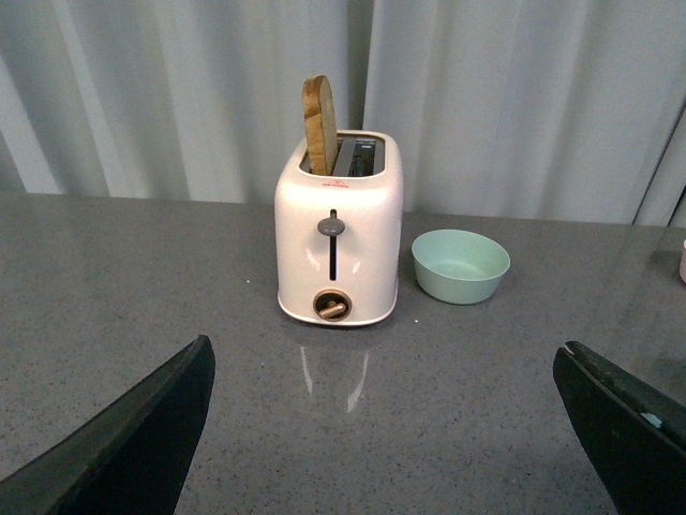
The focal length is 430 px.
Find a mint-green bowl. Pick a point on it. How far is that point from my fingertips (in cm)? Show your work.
Where the fingertips would meet: pixel (380, 354), depth: about 10.2 cm
Mint-green bowl: pixel (461, 265), depth: about 58.3 cm
Forward = object depth - fingertip depth = 58.3 - 10.2 = 48.1 cm
Right of the fingertips: about 15.3 cm
Down from the fingertips: about -1.9 cm
Total distance = sqrt(forward^2 + right^2 + down^2) = sqrt(48.1^2 + 15.3^2 + (-1.9)^2) = 50.5 cm
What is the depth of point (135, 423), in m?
0.07
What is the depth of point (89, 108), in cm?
65.7
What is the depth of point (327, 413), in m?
0.38
